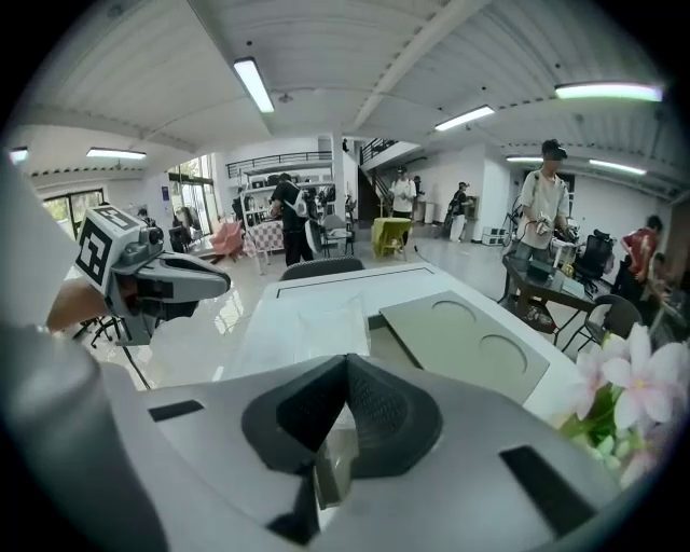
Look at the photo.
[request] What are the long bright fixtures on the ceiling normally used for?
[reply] They are normally used to light up the room.
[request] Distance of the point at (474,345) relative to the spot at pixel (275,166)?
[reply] 383 cm
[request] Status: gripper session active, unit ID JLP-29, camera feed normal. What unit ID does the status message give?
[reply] The status message gives the unit ID as JLP-29.
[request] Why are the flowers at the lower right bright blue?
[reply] They aren't blue; the flowers at the lower right are pale pink.
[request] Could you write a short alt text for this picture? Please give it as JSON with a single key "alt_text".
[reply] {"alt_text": "Fisheye view over a gripper's dark jaws toward a white table in a bright, busy room with several people"}
